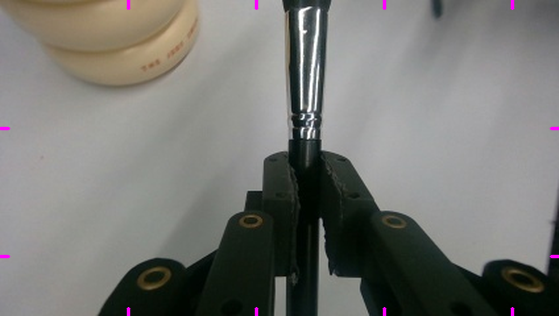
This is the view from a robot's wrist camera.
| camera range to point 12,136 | 17.9 centimetres. |
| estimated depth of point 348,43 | 22.4 centimetres. |
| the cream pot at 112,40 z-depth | 15.6 centimetres. |
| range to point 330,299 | 16.2 centimetres. |
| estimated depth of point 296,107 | 8.7 centimetres. |
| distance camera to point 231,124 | 19.3 centimetres. |
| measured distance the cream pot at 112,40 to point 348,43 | 16.3 centimetres. |
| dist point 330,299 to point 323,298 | 0.4 centimetres. |
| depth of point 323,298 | 16.2 centimetres. |
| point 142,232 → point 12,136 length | 10.7 centimetres. |
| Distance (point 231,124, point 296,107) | 11.3 centimetres. |
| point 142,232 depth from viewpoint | 16.6 centimetres. |
